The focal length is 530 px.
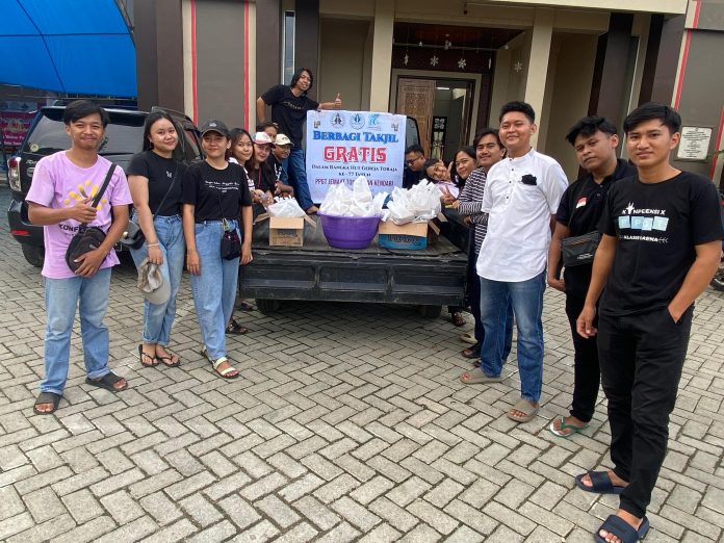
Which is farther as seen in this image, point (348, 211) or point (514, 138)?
point (348, 211)

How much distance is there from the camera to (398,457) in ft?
9.86

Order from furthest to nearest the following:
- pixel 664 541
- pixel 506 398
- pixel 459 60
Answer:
pixel 459 60 > pixel 506 398 > pixel 664 541

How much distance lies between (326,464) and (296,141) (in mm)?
4217

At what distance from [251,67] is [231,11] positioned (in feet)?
3.01

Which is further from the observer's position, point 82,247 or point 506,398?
point 506,398

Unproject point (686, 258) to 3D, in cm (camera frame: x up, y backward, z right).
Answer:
(6, -230, 139)

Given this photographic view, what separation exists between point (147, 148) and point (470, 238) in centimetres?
251

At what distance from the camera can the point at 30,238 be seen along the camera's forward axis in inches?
224

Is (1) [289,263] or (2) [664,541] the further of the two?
(1) [289,263]

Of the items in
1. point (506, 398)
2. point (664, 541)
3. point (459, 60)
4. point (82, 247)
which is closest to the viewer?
point (664, 541)

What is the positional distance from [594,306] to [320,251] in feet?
7.12

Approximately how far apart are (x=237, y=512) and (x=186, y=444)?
0.69 m

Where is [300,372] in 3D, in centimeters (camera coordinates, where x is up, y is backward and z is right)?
(-76, -402, -47)

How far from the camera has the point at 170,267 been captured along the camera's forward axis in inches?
151

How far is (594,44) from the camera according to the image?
10.7 metres

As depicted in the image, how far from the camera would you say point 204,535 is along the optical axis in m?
2.34

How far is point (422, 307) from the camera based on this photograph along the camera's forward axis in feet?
17.6

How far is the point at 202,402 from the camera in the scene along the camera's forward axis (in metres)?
3.53

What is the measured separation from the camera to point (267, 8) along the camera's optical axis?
891 centimetres

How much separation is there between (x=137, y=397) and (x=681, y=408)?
3.79m

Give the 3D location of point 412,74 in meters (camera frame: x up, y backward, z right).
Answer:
(4.33, -11.75, 1.11)

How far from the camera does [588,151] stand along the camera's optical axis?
289 cm
